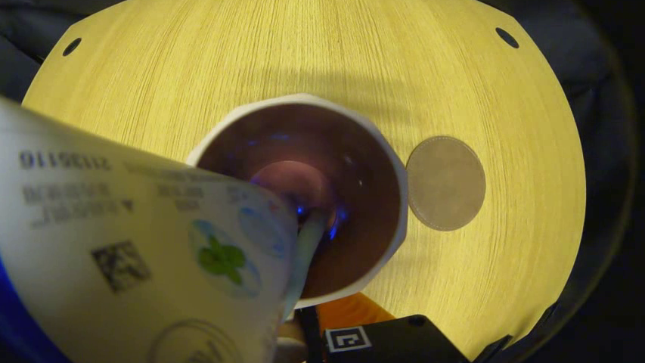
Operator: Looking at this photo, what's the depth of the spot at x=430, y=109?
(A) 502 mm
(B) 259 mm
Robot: B
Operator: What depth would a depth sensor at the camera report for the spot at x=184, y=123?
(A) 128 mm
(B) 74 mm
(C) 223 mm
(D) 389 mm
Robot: C
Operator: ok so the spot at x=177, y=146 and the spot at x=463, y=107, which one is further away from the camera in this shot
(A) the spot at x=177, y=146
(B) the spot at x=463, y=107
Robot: B
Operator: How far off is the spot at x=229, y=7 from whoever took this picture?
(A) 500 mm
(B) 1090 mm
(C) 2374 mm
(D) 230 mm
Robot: D
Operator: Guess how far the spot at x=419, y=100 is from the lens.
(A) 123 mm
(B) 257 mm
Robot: B
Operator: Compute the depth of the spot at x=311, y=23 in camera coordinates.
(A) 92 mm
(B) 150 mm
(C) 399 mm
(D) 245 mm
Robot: D
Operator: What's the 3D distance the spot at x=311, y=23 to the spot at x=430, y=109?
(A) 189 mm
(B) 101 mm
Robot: A
